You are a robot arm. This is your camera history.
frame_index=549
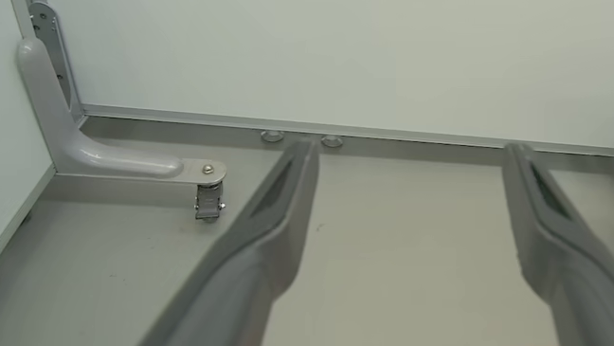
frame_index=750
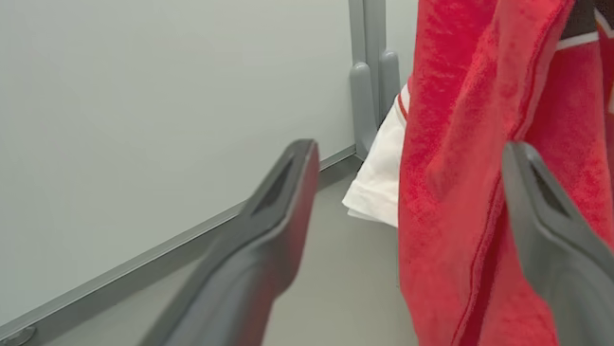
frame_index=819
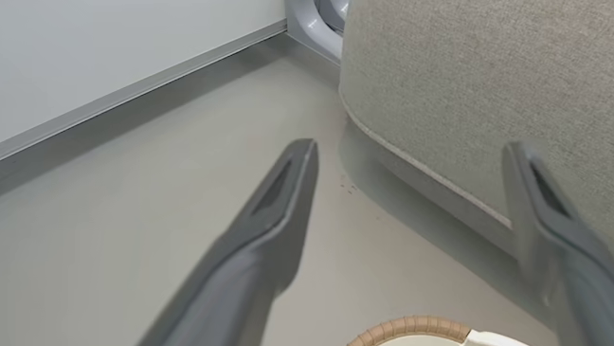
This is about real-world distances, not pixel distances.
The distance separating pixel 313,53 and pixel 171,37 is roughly 21.3 centimetres.
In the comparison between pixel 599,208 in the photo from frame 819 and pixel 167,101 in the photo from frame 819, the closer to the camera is pixel 599,208 in the photo from frame 819.
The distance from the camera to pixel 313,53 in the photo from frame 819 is 75.5 centimetres.
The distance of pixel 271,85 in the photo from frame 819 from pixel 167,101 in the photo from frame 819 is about 14.2 centimetres.
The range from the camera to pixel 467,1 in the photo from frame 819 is 33.8 centimetres.
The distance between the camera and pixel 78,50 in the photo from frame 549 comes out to 79.2 centimetres.
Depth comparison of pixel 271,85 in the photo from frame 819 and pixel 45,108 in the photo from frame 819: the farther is pixel 271,85 in the photo from frame 819.
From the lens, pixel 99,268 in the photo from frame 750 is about 74.0 centimetres away.
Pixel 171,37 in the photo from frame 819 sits 64.7 centimetres from the camera.
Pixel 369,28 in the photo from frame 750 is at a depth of 80.7 centimetres.
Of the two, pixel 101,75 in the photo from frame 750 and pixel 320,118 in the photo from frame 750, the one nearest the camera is pixel 101,75 in the photo from frame 750.
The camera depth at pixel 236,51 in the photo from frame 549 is 76.6 centimetres.
